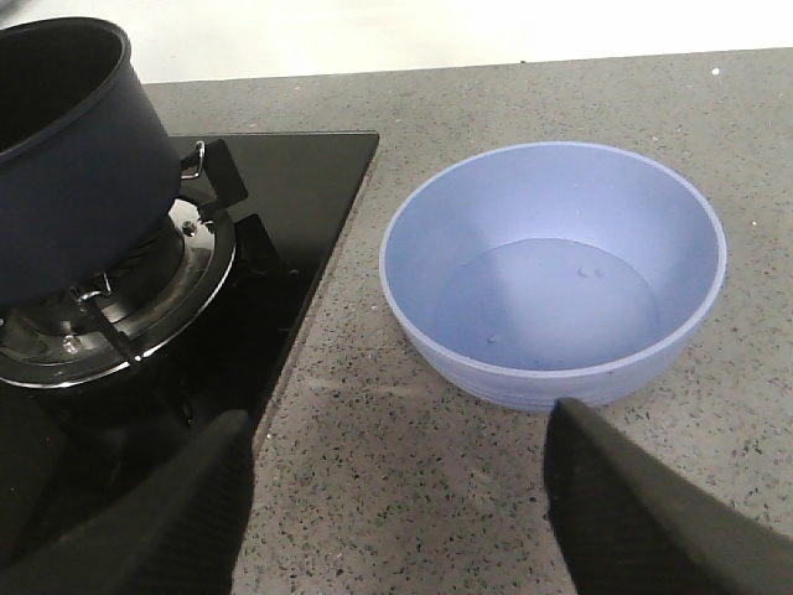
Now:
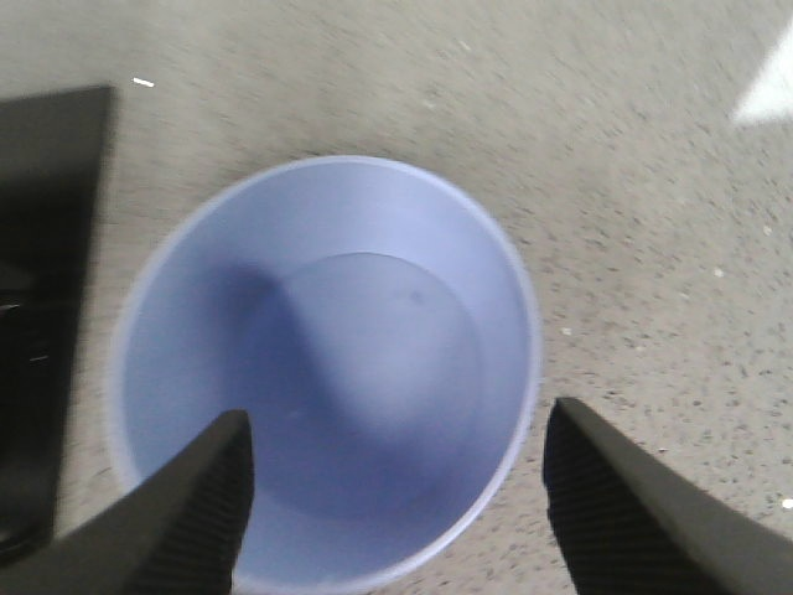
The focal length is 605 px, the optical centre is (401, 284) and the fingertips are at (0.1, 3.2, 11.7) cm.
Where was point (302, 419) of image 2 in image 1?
[501, 341]
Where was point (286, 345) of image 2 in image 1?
[490, 295]
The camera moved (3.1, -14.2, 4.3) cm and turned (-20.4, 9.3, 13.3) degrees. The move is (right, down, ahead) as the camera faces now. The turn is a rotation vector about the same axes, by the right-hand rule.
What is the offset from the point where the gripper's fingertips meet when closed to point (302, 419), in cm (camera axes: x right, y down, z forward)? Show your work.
In image 1: (501, 341)
Lens distortion: small
With the camera's turn undone = (501, 341) rotated by (20.4, -9.3, -13.3) degrees = (389, 110)
Shift in y = 110 - 419 = -309 px
Pixels from centre = 110 - 284 = -174 px
Depth = (focal length * move down - pixels from centre * move ahead) / shift = (605 * (-14.2) - (-174) * 4.3) / (-309) = (-8591 - (-748.2)) / (-309) = -7842.8 / (-309) = 25.4 cm
Right of the camera = (x - centre x) * depth / focal length = (302 - 401) * 25.4 / 605 = -4.2 cm
Down from the camera = (y - centre y) * depth / focal length = (419 - 284) * 25.4 / 605 = 5.7 cm
From the fingertips = (right, down, depth) - fingertips = (-4.2, 5.7, 25.4) - (0.1, 3.2, 11.7) = (-4.3, 2.5, 13.7) cm
Would the fingertips close on that exact spot? no
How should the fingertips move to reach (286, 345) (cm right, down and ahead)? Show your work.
In image 1: (490, 295)
Lens distortion: small
With the camera's turn undone = (490, 295) rotated by (20.4, -9.3, -13.3) degrees = (367, 63)
Shift in y = 63 - 345 = -282 px
Pixels from centre = 63 - 284 = -221 px
Depth = (focal length * move down - pixels from centre * move ahead) / shift = (605 * (-14.2) - (-221) * 4.3) / (-282) = (-8591 - (-950.3)) / (-282) = -7640.7 / (-282) = 27.1 cm
Right of the camera = (x - centre x) * depth / focal length = (286 - 401) * 27.1 / 605 = -5.2 cm
Down from the camera = (y - centre y) * depth / focal length = (345 - 284) * 27.1 / 605 = 2.7 cm
From the fingertips = (right, down, depth) - fingertips = (-5.2, 2.7, 27.1) - (0.1, 3.2, 11.7) = (-5.3, -0.5, 15.4) cm
Would the fingertips close on that exact spot? no
